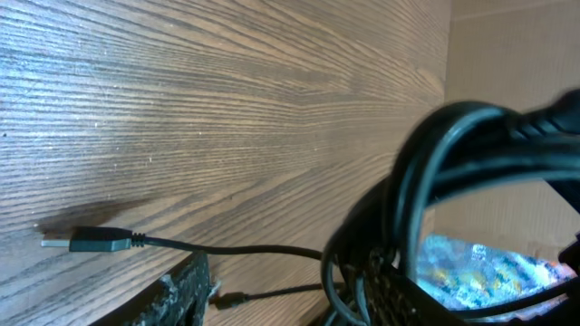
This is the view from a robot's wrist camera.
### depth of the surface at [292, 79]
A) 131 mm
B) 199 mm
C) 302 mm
C) 302 mm

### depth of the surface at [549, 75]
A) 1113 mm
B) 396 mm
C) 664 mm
C) 664 mm

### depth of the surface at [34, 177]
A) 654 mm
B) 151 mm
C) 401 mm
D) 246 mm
B) 151 mm

